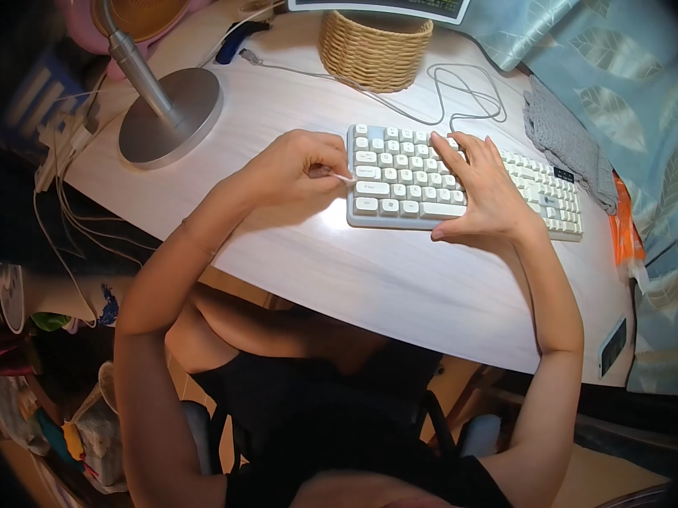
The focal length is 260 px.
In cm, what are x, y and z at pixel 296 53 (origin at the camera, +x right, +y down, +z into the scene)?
(-7.2, -32.4, 32.5)

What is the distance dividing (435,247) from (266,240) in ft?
0.633

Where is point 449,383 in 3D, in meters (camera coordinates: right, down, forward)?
(0.490, 0.585, 0.986)

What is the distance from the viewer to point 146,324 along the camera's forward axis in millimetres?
207

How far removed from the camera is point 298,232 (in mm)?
282

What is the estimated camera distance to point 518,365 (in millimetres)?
282

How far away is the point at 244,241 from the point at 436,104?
33.6 centimetres

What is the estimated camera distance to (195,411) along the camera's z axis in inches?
12.45

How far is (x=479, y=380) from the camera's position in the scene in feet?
3.338

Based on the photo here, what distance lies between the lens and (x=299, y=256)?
27.7 cm

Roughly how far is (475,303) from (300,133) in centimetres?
27.3

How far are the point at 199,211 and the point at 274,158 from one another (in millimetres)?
90

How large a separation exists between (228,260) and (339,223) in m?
0.130

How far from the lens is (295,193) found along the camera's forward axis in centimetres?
23.3

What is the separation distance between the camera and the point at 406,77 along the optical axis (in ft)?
0.993

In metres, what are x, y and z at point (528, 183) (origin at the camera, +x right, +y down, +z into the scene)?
(0.276, -0.103, 0.296)

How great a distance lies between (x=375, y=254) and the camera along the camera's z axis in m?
0.285
